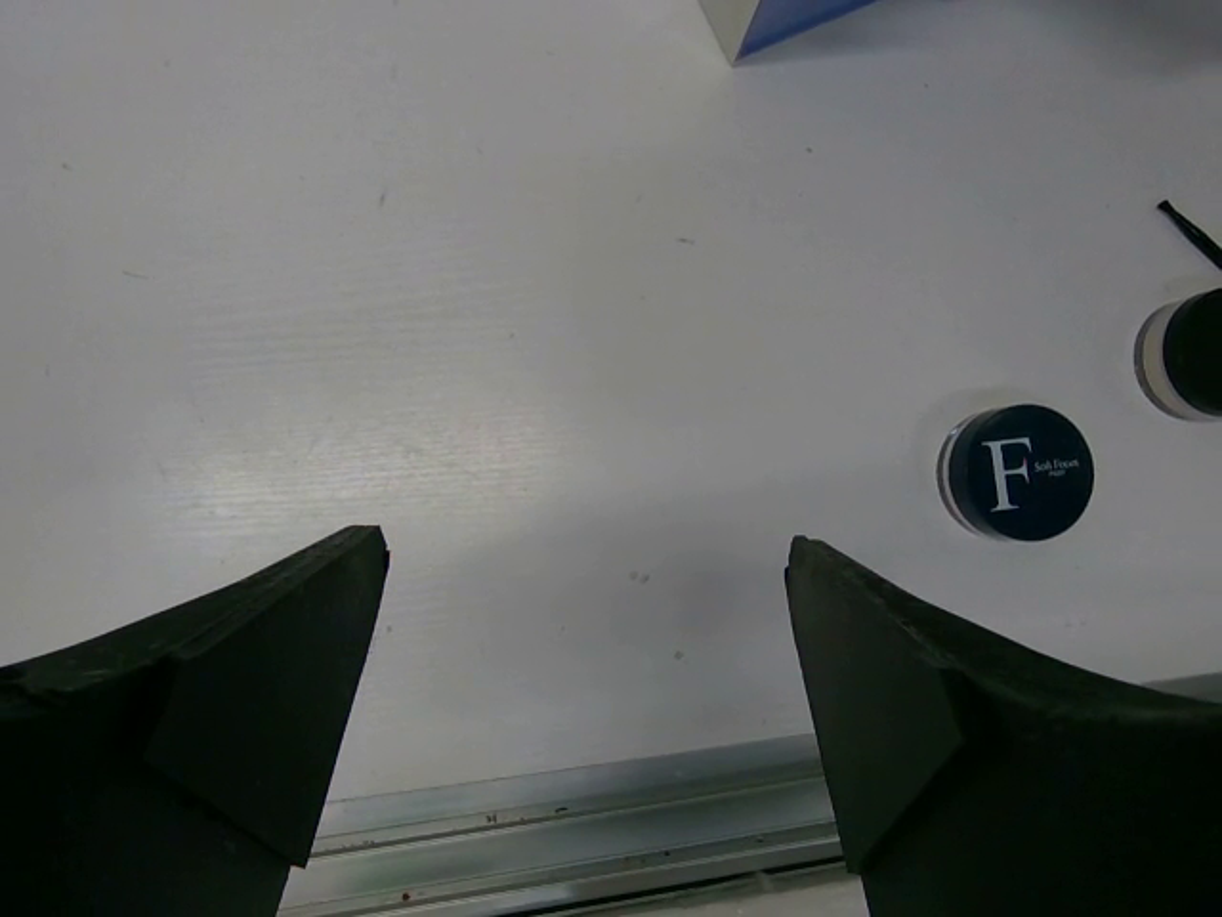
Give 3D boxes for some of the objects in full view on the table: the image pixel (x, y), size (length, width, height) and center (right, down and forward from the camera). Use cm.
1. small round jar: [1026, 472]; [6.7, 6.2, 2.6]; [18.7, 0.8, 35.3] cm

